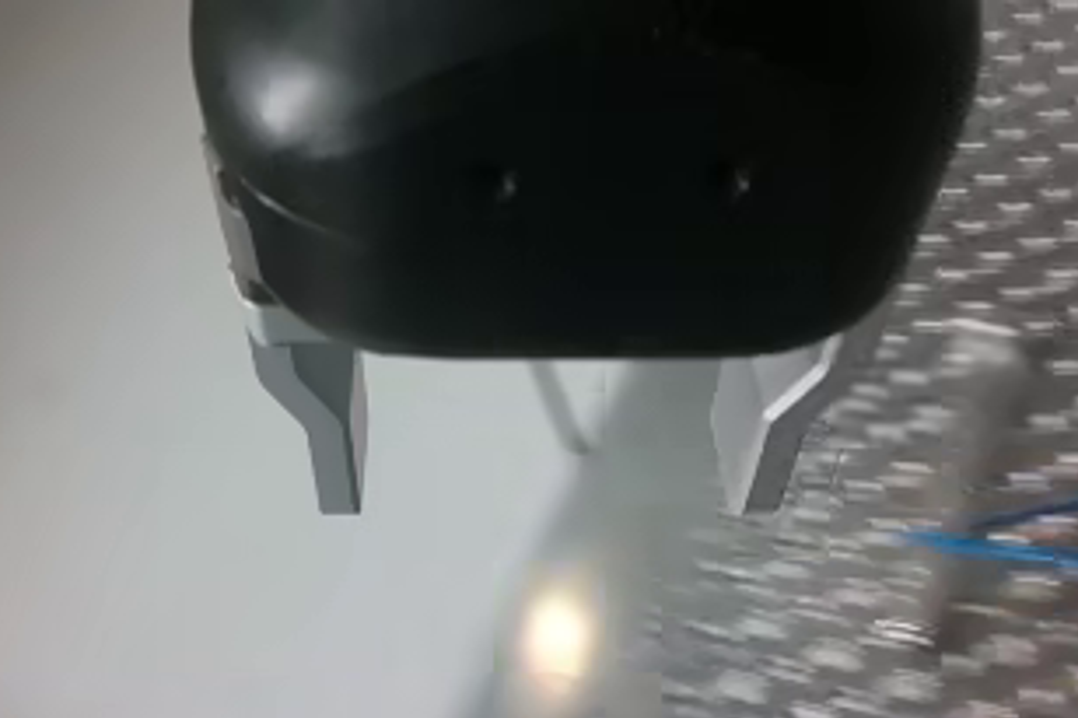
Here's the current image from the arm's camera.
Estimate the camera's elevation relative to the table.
316 mm
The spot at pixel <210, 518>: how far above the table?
0 mm
